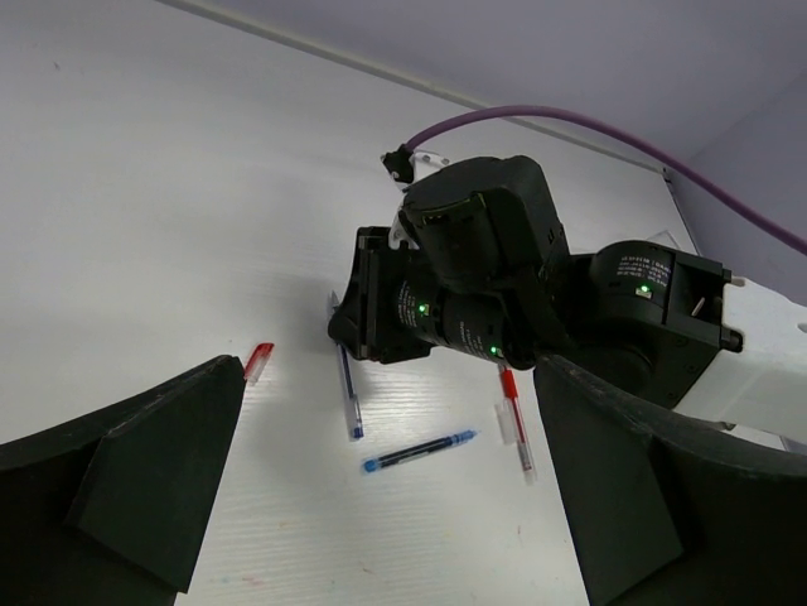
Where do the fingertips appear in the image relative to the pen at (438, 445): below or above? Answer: above
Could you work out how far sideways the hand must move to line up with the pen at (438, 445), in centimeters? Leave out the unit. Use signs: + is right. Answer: 3.4
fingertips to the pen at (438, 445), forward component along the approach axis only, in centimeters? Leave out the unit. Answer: 10.0
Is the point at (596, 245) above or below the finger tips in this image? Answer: above
